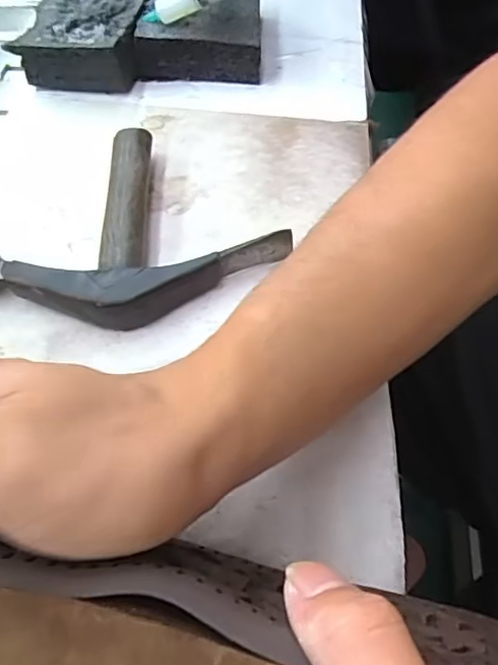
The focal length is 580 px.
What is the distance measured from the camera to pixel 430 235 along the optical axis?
22.3cm

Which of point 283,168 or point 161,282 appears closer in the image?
point 161,282

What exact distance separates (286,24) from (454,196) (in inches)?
11.44

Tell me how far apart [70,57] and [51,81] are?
0.086ft

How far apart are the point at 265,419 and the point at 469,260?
0.108 meters

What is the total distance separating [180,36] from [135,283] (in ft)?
0.667

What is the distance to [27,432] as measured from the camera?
0.497ft

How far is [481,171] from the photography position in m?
0.228

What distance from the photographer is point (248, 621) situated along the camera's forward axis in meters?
0.163

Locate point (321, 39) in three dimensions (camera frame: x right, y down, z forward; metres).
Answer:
(0.056, -0.227, 0.428)

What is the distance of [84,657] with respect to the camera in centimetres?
15.5

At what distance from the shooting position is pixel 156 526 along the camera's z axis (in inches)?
6.66

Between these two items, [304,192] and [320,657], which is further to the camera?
[304,192]

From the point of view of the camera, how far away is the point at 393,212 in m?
0.227

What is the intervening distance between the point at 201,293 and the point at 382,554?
150 millimetres

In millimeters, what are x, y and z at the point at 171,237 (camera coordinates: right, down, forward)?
(-45, -56, 331)

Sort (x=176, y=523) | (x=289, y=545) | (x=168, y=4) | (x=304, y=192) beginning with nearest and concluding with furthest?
(x=176, y=523) < (x=289, y=545) < (x=304, y=192) < (x=168, y=4)

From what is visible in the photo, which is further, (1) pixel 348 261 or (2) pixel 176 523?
(1) pixel 348 261

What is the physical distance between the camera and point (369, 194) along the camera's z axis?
23.7 centimetres

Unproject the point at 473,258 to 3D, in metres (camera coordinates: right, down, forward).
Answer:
(0.093, -0.031, 0.235)

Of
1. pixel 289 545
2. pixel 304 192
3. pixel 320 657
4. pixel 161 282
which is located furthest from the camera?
pixel 304 192

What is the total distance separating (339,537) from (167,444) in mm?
107

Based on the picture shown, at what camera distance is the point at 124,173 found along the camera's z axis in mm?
327
